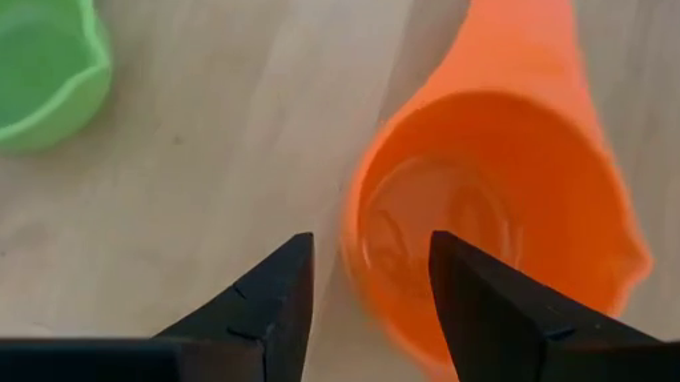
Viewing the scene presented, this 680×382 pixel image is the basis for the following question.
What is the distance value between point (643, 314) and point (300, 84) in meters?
0.15

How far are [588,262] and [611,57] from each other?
0.10 metres

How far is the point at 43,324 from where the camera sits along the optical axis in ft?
0.45

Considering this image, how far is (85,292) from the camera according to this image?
139 mm

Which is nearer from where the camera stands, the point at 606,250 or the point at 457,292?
the point at 457,292

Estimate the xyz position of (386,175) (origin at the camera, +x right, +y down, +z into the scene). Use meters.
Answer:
(0.016, -0.006, 0.147)

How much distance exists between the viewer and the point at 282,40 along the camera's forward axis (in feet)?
0.53

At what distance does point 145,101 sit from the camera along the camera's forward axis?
5.91 inches

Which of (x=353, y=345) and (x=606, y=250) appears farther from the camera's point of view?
(x=353, y=345)

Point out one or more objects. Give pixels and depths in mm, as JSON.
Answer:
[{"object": "orange cup", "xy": [490, 225], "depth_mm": 150}]

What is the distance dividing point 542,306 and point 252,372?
0.04m

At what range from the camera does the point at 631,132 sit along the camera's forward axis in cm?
17.3

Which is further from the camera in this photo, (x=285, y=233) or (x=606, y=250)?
(x=285, y=233)

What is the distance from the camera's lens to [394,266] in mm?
144

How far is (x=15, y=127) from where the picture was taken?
113 mm

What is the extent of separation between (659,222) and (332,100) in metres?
0.14

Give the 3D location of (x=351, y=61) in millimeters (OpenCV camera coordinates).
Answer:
(4, -49, 162)

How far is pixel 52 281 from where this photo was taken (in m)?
0.14
